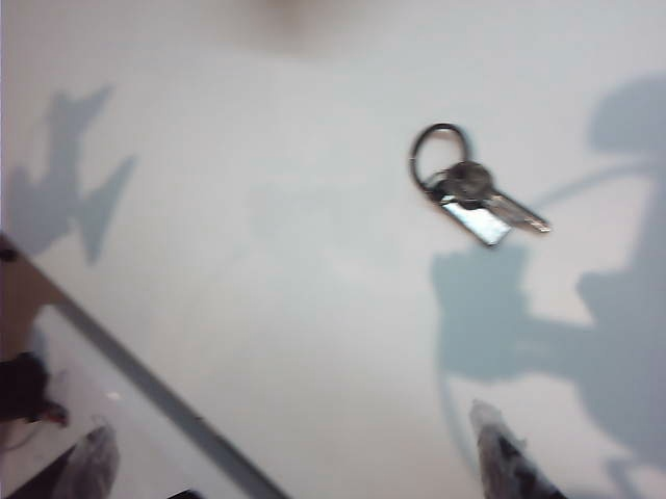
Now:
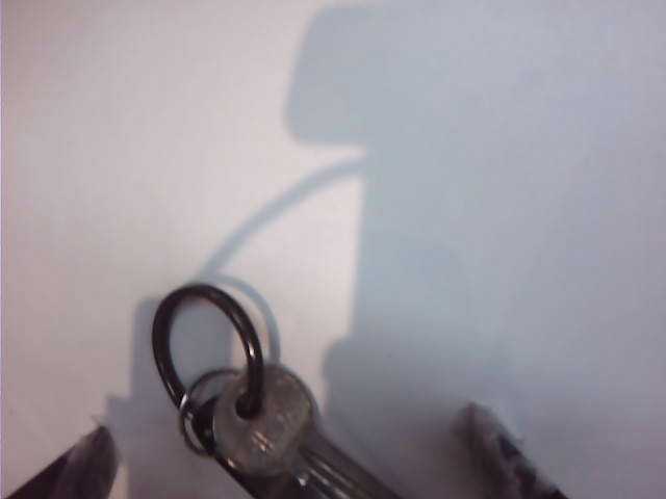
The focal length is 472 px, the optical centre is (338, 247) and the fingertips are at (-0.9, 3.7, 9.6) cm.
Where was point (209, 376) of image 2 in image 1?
[439, 173]
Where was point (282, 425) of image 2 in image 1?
[475, 183]
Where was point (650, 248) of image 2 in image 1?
out of view
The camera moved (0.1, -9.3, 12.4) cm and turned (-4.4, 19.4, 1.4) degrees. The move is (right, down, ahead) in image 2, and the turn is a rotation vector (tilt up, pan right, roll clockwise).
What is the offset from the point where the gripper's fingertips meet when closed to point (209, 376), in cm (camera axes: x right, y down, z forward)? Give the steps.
Match in image 1: (439, 173)
Lens distortion: small
Corrected for the turn = (439, 173) rotated by (4.4, -19.4, -1.4) degrees = (275, 136)
Disparity in y = 136 − 376 = -240 px
Pixels from centre = 136 − 247 = -111 px
Depth = (focal length × move down − pixels from centre × move ahead) ÷ disparity = (472 × (-9.3) − (-111) × 12.4) ÷ (-240) = (-4389.6 − (-1376.4)) ÷ (-240) = -3013.2 ÷ (-240) = 12.6 cm
Right of the camera = (x − centre x) × depth ÷ focal length = (209 − 338) × 12.6 ÷ 472 = -3.4 cm
Down from the camera = (y − centre y) × depth ÷ focal length = (376 − 247) × 12.6 ÷ 472 = 3.4 cm
From the fingertips = (right, down, depth) − fingertips = (-3.4, 3.4, 12.6) − (-0.9, 3.7, 9.6) = (-2.5, -0.3, 3.0) cm
Between the fingers? no
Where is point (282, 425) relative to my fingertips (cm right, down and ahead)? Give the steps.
Match in image 1: (475, 183)
Lens distortion: small
Corrected for the turn = (475, 183) rotated by (4.4, -19.4, -1.4) degrees = (310, 147)
Disparity in y = 147 − 425 = -278 px
Pixels from centre = 147 − 247 = -100 px
Depth = (focal length × move down − pixels from centre × move ahead) ÷ disparity = (472 × (-9.3) − (-100) × 12.4) ÷ (-278) = (-4389.6 − (-1240)) ÷ (-278) = -3149.6 ÷ (-278) = 11.3 cm
Right of the camera = (x − centre x) × depth ÷ focal length = (282 − 338) × 11.3 ÷ 472 = -1.3 cm
Down from the camera = (y − centre y) × depth ÷ focal length = (425 − 247) × 11.3 ÷ 472 = 4.3 cm
From the fingertips = (right, down, depth) − fingertips = (-1.3, 4.3, 11.3) − (-0.9, 3.7, 9.6) = (-0.4, 0.6, 1.7) cm
Between the fingers? maybe
